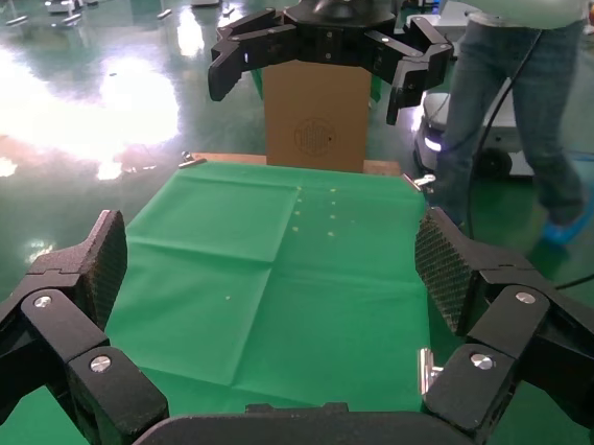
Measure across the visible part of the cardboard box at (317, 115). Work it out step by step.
True size ~ 42.5 cm
Edges: (264, 111), (368, 120)
Size in the image = sqrt((368 - 264)**2 + (120 - 111)**2) = 104 px
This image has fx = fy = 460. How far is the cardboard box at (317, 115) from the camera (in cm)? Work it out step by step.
Distance = focal length * true size / size in the image = 460 * 42.5 / 104 = 188.0 cm
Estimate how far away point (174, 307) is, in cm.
74.9
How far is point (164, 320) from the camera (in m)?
0.725
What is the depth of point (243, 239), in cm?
90.3
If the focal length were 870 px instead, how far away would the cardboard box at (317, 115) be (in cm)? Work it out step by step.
Distance = focal length * true size / size in the image = 870 * 42.5 / 104 = 355.5 cm
